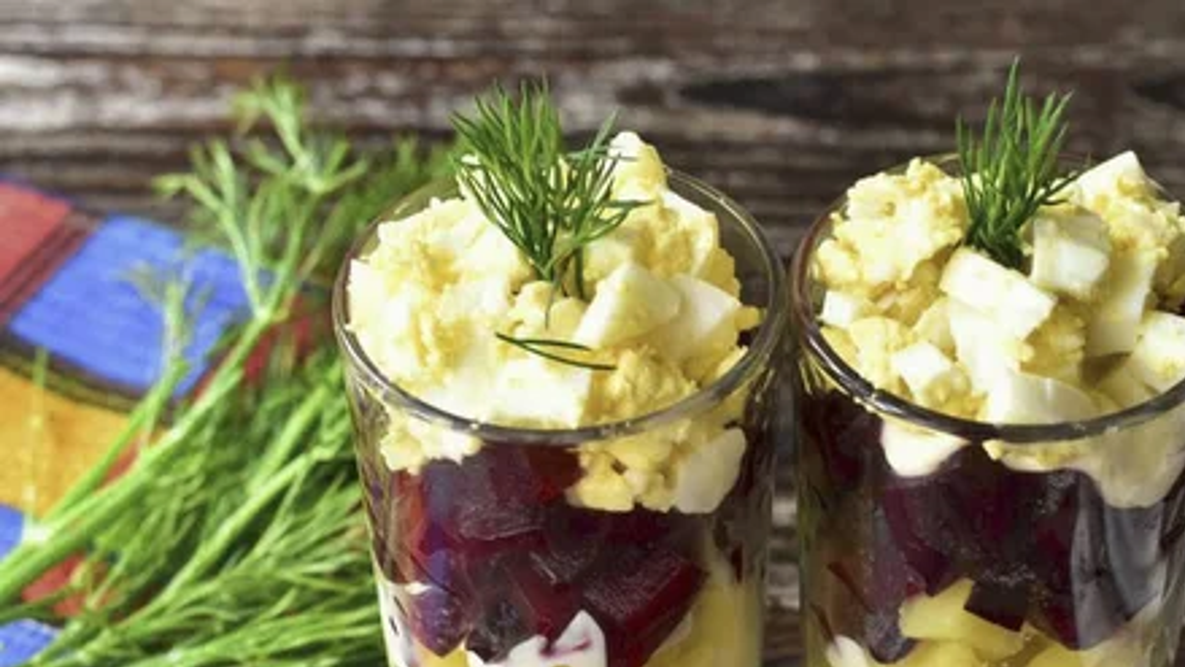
The tall clear glass at <579, 660> is how far from the camera? (Unit: centimetres) Round it. -> About 49 cm.
Depth to the dill sprig at <541, 182>, please. (Unit: centimetres) Round it. -> About 47 cm.
In this image, is the spot at <603, 417> over 90 cm away from the camera? -> No.
Please report the distance between the lens and the glass rim at <1021, 430>. (Unit: centimetres) Round it. -> About 47 cm.
Quick one: depth of the spot at <608, 546>? (Unit: centimetres) Round it. -> About 48 cm.
